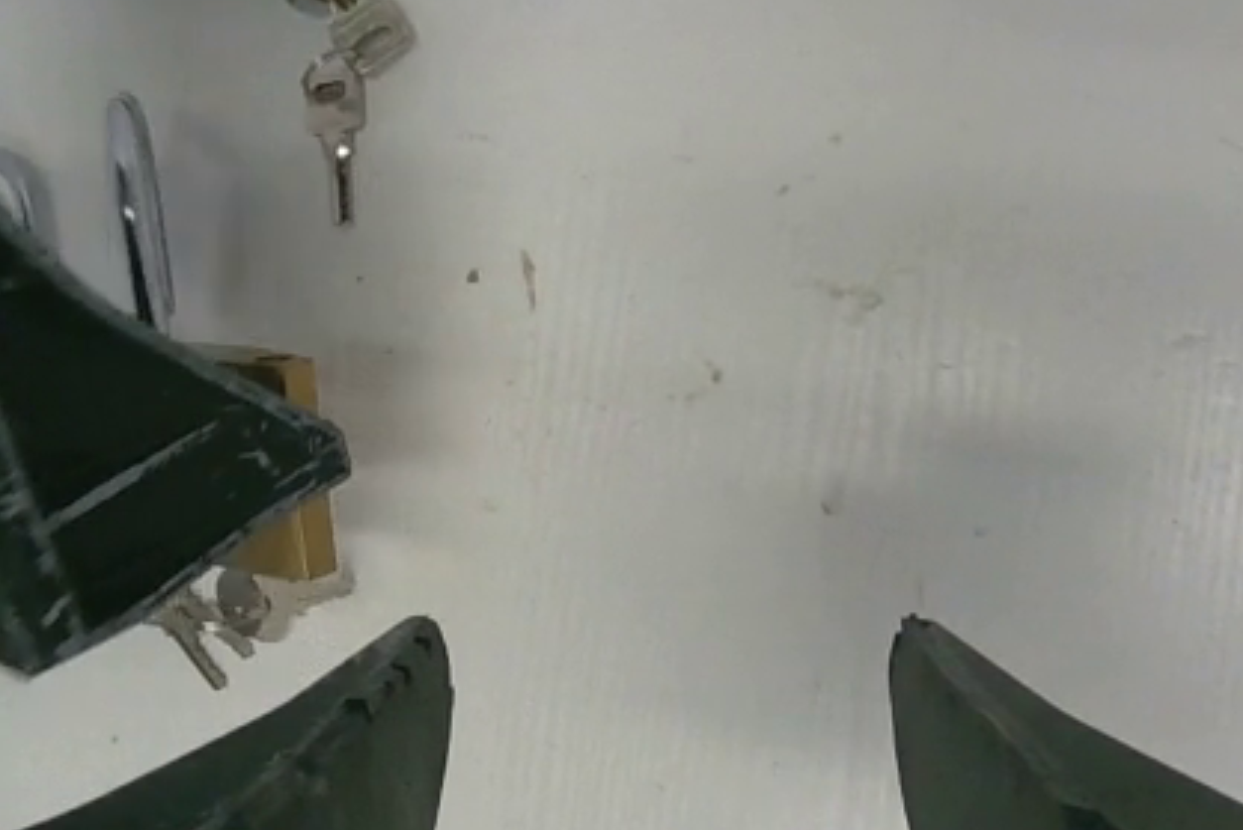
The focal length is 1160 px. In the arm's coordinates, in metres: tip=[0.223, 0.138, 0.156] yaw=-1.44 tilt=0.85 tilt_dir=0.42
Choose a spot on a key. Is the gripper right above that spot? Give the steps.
Key: pixel (331, 84)
Spot straight below the gripper: (856, 540)
Gap right in the image ≈ -0.143 m
Gap up in the image ≈ 0.119 m
Image right, in the arm's axes = (cos(yaw), sin(yaw)) = (cos(-1.44), sin(-1.44)) = (0.130, -0.991)
Image up, in the arm's axes = (-sin(yaw), cos(yaw)) = (0.991, 0.130)
Move = gap right * image right + gap up * image up = -0.143 * (0.130, -0.991) + 0.119 * (0.991, 0.130) = (0.099, 0.157) m
Goal = tip + move = (0.223, 0.138) + (0.099, 0.157) = (0.322, 0.295) m
Length of the move = sqrt(0.099^2 + 0.157^2) = 0.186 m
Lined up (within 0.02 m)? 0.186 >= 0.02, so no
